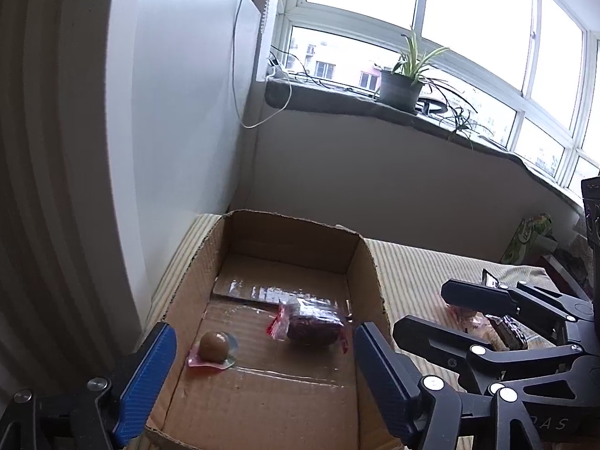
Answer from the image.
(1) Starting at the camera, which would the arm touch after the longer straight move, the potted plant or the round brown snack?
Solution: The potted plant.
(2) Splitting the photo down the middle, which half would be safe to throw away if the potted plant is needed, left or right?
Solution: Left.
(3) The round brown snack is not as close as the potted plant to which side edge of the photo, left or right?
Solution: Right.
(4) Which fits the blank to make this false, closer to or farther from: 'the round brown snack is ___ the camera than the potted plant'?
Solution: Farther from.
